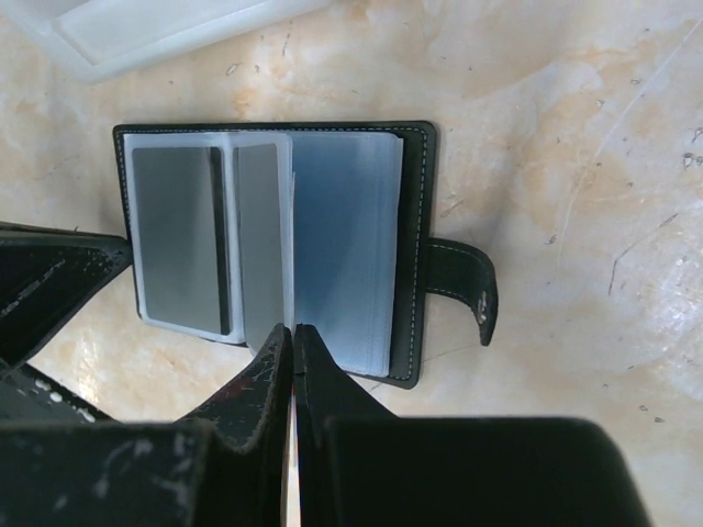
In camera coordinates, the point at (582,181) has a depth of 15.8 cm.
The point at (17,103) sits 26.1 cm from the camera.
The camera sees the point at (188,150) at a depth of 19.4 cm.
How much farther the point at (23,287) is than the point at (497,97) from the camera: 3.7 cm.
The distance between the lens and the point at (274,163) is 18.1 cm.
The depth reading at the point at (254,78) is 19.5 cm.
